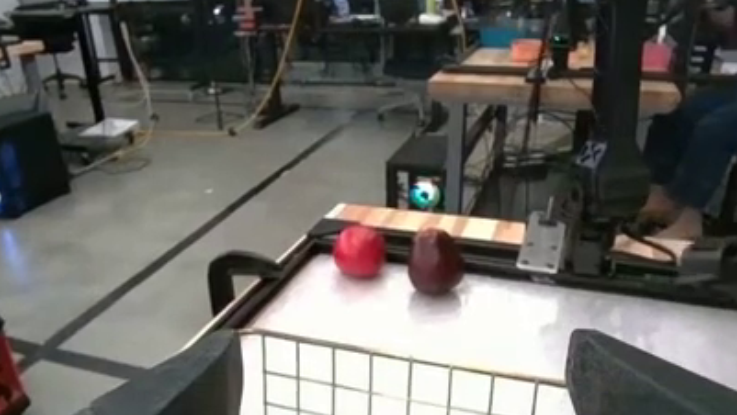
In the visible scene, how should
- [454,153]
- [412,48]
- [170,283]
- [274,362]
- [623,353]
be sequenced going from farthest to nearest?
[412,48], [170,283], [454,153], [274,362], [623,353]

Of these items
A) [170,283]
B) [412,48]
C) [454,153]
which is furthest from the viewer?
[412,48]

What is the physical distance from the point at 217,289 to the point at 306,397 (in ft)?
0.805

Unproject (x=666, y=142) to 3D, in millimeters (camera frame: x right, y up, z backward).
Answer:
(1082, 233, -2221)

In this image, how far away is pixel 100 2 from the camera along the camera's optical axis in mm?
3869

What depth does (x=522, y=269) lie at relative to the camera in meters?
0.756

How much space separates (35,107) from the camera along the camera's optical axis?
128.11 inches

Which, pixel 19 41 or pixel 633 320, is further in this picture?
pixel 19 41

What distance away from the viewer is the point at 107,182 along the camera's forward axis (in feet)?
11.557

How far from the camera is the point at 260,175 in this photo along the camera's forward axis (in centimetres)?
361.3

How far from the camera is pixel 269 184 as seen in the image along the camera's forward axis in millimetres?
3451

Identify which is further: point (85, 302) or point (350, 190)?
point (350, 190)

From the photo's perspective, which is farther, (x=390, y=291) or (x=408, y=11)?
(x=408, y=11)

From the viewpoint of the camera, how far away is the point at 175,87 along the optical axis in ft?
17.458

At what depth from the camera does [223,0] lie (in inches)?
185.91

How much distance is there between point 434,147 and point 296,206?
989 mm

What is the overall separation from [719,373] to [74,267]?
2576 mm

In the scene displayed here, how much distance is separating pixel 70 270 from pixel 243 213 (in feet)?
2.889

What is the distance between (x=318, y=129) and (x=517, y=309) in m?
3.915

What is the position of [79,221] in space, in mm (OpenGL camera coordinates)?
(-1488, -73, -3011)

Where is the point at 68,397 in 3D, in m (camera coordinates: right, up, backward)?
(-0.930, -0.589, -1.765)

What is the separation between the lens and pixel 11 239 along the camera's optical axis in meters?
2.830

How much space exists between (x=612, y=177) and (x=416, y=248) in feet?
0.756
